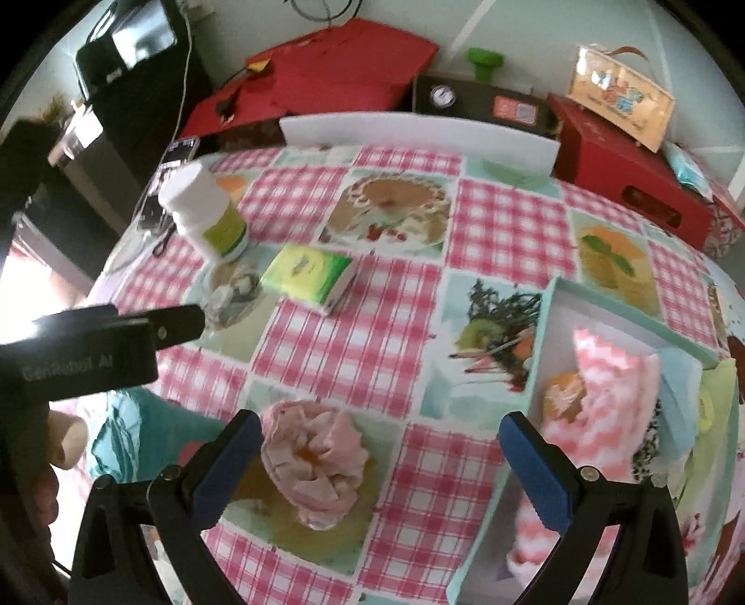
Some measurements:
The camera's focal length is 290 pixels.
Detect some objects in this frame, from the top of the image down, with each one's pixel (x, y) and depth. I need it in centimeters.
1. black box with gauge: [435, 94], 26.5 cm
2. white pill bottle: [203, 212], 19.9 cm

